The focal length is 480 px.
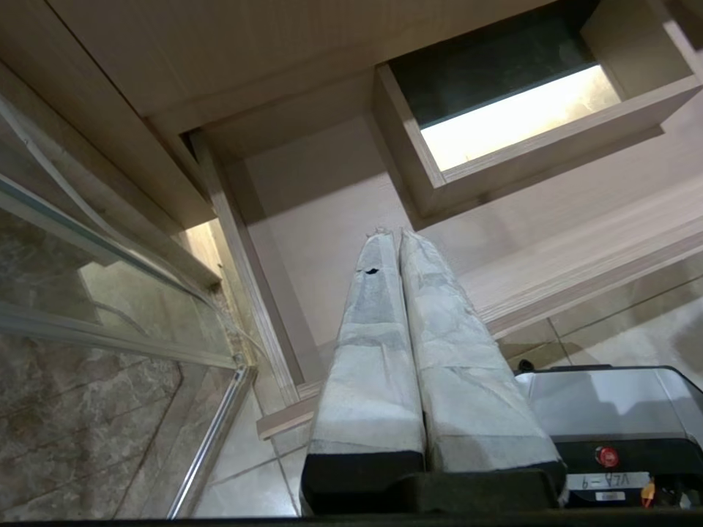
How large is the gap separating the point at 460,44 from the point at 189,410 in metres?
0.83

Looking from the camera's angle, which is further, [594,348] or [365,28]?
[594,348]

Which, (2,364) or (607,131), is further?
(2,364)

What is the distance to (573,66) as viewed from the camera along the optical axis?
2.716 feet

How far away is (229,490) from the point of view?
85.9cm

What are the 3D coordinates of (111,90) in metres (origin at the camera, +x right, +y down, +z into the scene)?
(-0.227, -0.164, 0.447)

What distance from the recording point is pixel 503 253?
704 mm

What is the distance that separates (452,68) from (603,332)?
0.58m

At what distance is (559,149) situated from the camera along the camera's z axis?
0.66 metres

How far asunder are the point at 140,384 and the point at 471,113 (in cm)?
79.0

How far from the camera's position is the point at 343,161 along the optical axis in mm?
739

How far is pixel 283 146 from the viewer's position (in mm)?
744

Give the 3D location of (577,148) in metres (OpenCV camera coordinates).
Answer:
(0.328, -0.167, 0.679)

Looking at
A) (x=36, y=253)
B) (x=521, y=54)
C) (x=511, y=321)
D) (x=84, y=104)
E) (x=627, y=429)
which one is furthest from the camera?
(x=521, y=54)

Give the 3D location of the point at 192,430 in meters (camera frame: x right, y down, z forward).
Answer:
(-0.295, 0.312, 0.865)

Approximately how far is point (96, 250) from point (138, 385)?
0.50 m

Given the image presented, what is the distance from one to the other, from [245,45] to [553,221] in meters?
0.51

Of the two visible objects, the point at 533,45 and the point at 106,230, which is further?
the point at 533,45

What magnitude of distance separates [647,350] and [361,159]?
2.231ft

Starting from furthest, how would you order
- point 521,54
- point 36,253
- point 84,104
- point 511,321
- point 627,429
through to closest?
1. point 521,54
2. point 627,429
3. point 511,321
4. point 84,104
5. point 36,253

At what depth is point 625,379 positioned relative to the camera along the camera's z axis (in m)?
0.67

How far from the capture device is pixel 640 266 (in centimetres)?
52.0

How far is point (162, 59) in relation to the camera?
0.44m
